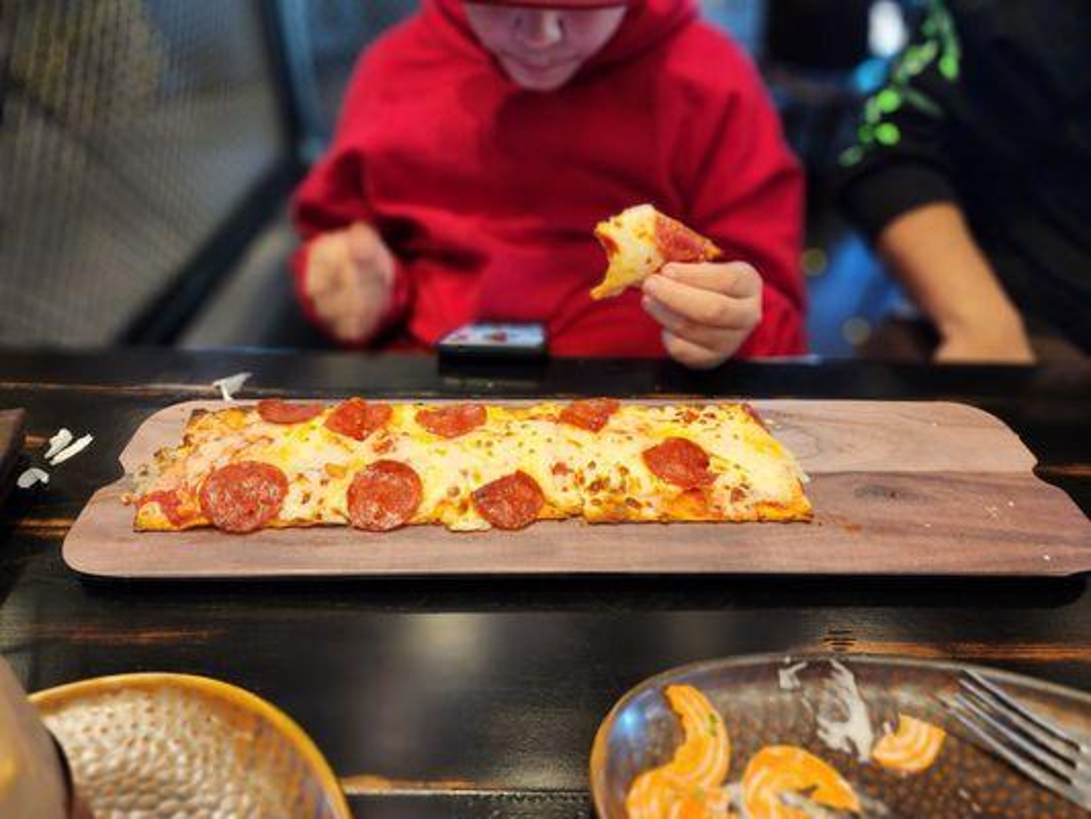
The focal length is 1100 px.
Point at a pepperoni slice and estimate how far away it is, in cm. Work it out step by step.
Position in the image: (244, 496)
Endpoints: (201, 508), (287, 482)
Size in pixels = √((287 − 201)² + (508 − 482)²) = 90 px
Actual size ≈ 4.2 cm
Depth = focal length × actual size / size in pixels = 1100 × 4.2 / 90 = 51.3 cm
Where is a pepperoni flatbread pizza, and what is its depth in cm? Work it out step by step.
Position in the image: (465, 465)
Endpoints: (140, 471), (791, 459)
Size in pixels = √((791 − 140)² + (471 − 459)²) = 651 px
Actual size ≈ 31.7 cm
Depth = focal length × actual size / size in pixels = 1100 × 31.7 / 651 = 53.6 cm
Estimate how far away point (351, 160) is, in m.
0.747
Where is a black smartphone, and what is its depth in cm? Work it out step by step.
Position in the image: (496, 342)
Endpoints: (439, 345), (545, 340)
Size in pixels = √((545 − 439)² + (345 − 340)²) = 106 px
Actual size ≈ 6.2 cm
Depth = focal length × actual size / size in pixels = 1100 × 6.2 / 106 = 64.3 cm
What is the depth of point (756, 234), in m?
0.693
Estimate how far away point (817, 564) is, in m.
0.501
